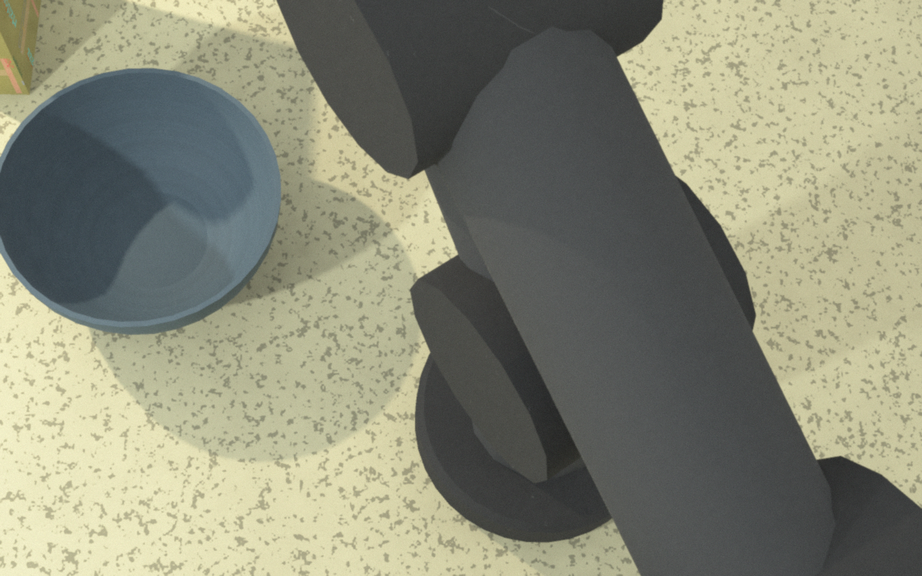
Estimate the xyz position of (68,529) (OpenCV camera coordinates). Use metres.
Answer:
(-0.213, 0.131, 0.726)

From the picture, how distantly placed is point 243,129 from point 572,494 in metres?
0.276

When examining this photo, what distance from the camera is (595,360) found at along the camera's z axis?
48.5 centimetres

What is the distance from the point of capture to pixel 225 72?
2.745 ft

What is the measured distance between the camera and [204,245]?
788mm

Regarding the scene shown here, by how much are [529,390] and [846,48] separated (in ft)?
1.467

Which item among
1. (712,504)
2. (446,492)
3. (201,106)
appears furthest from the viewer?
(201,106)

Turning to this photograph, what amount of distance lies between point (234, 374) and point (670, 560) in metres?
0.346

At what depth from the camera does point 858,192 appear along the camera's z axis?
2.736 feet

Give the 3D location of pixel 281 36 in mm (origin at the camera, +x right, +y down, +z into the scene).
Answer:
(-114, -160, 849)

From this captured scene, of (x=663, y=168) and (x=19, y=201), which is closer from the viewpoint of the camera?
(x=663, y=168)

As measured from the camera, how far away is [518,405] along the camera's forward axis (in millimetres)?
547

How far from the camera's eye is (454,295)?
554 millimetres

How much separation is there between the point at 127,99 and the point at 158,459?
0.682ft

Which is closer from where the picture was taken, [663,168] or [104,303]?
[663,168]

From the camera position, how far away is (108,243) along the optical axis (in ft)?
2.575

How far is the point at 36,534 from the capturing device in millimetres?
724
